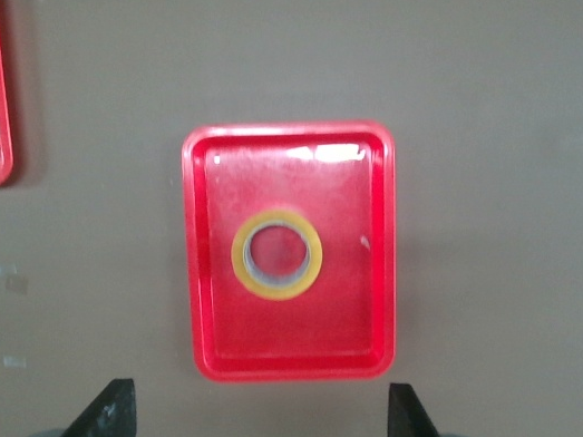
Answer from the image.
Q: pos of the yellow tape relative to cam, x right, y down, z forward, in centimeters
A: (-3.9, 6.1, 53.6)
